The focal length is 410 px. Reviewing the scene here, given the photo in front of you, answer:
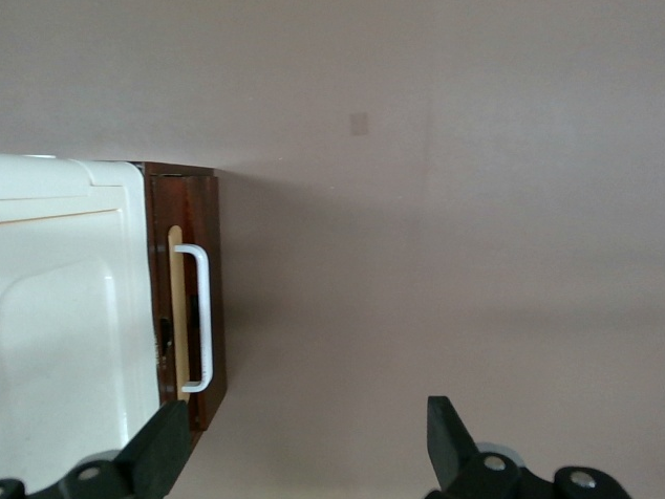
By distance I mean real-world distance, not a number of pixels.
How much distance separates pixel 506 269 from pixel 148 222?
0.48 m

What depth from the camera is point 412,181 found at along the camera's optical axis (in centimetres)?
57.2

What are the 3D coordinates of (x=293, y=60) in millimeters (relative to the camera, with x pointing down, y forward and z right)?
(-253, 546, -53)

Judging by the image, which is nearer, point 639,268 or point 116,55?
point 116,55

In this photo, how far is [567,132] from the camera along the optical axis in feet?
1.82

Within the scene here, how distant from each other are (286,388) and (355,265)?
0.22 meters

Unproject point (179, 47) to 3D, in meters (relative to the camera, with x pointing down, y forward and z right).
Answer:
(-0.269, 0.545, -0.204)

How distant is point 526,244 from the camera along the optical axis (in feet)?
1.92

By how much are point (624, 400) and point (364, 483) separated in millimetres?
434

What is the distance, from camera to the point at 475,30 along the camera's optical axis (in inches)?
21.07

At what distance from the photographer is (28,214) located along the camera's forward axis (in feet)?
0.79

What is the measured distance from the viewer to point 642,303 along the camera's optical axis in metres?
0.60

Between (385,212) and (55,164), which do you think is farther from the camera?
(385,212)

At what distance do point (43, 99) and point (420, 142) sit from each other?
1.703 ft

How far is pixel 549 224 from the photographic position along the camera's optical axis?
58.0cm

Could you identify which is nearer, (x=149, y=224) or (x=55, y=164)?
(x=55, y=164)

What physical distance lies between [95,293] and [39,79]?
0.42 metres

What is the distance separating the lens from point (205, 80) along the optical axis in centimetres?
55.2

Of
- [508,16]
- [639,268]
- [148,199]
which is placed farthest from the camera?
[639,268]

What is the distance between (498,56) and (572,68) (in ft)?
0.33

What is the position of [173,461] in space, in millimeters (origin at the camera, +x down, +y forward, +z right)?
(70, 132, -52)

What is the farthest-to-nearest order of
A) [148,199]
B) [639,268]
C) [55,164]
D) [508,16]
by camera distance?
[639,268] → [508,16] → [148,199] → [55,164]

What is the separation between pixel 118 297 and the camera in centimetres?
33.5
